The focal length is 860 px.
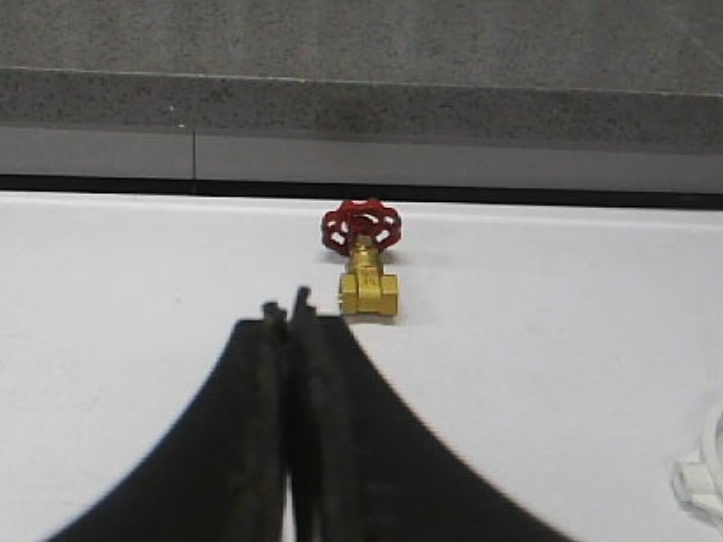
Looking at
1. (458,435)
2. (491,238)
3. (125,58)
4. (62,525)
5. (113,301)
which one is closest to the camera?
(62,525)

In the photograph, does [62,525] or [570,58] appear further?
[570,58]

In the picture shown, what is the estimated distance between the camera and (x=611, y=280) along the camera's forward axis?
0.58 metres

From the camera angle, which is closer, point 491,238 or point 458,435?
point 458,435

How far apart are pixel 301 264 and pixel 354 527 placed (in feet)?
1.62

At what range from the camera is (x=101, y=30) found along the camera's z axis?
604 mm

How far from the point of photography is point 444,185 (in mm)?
633

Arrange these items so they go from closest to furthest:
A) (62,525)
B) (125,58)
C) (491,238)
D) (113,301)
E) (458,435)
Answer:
(62,525)
(458,435)
(113,301)
(125,58)
(491,238)

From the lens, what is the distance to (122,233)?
576mm

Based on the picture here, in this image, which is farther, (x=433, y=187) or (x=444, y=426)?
(x=433, y=187)

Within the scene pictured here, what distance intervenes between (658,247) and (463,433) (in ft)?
0.78

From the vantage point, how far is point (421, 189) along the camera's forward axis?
0.63 meters

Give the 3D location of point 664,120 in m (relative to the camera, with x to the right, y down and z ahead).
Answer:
(0.205, -0.104, 0.605)

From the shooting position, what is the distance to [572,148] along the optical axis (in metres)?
0.62

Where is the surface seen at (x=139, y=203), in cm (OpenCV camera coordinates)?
(-15.9, -4.8, 60.7)

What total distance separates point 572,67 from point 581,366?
8.82 inches

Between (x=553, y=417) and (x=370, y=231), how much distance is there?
158mm

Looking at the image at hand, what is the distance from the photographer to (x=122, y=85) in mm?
556

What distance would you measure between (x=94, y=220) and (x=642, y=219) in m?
0.39

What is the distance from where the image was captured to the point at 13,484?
408 millimetres

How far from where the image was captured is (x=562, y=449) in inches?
18.16

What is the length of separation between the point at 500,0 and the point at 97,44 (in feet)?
1.12

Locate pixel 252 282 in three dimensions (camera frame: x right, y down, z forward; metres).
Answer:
(-0.069, 0.007, 0.546)
